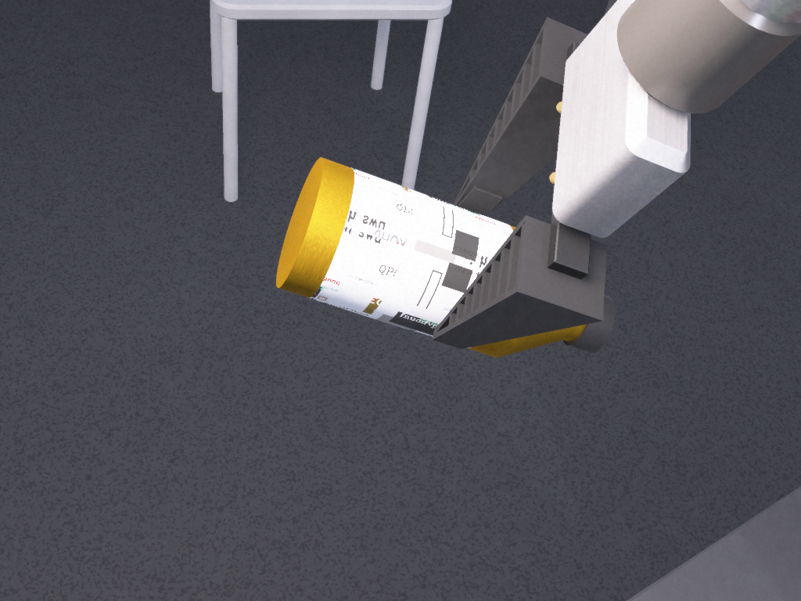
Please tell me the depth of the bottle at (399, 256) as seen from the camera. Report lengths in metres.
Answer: 0.42
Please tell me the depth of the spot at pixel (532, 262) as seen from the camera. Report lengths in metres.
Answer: 0.34
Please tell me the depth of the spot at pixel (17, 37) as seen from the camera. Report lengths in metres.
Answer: 2.30
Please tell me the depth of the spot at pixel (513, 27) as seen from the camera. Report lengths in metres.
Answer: 2.60
